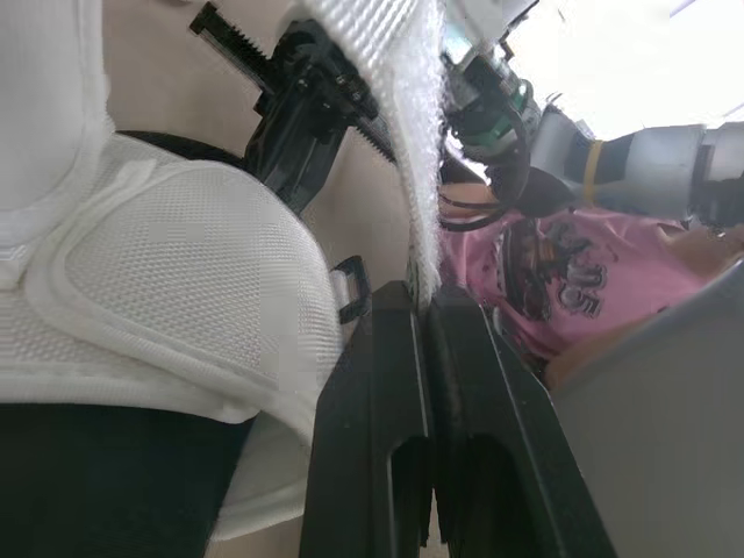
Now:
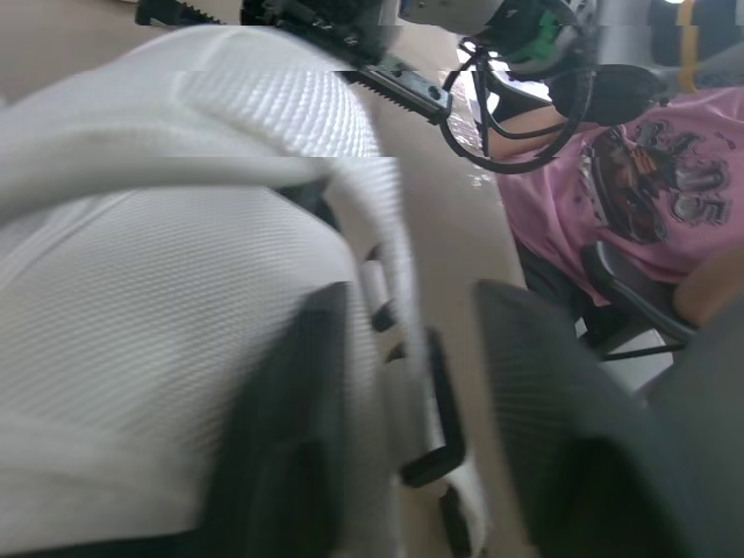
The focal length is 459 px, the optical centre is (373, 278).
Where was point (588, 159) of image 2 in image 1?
[502, 237]
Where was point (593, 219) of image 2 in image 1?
[495, 287]
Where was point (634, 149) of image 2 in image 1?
[542, 240]
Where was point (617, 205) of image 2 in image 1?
[517, 281]
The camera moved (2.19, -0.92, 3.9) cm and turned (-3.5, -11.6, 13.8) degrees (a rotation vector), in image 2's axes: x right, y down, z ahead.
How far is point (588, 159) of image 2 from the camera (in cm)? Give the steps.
Match in image 1: (502, 237)
Lens distortion: small
Corrected for the turn = (502, 237) rotated by (3.5, 11.6, -13.8) degrees = (592, 160)
Shift in x = 592 − 588 = 4 px, too small to triangulate
Depth by eye ≈ 82.8 cm
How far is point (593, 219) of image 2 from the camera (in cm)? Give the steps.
Match in image 1: (495, 287)
Lens distortion: small
Corrected for the turn = (495, 287) rotated by (3.5, 11.6, -13.8) degrees = (596, 215)
Shift in y = 215 − 219 = -4 px, too small to triangulate
Depth by eye ≈ 80.3 cm
